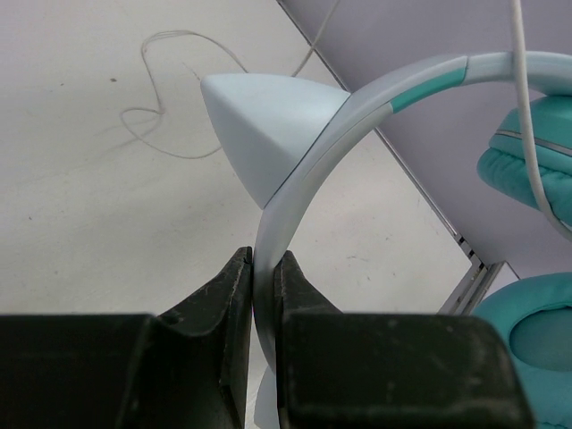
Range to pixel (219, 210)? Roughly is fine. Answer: 41 cm.
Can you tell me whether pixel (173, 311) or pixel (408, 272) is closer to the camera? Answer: Pixel (173, 311).
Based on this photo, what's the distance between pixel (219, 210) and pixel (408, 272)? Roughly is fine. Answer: 30 cm.
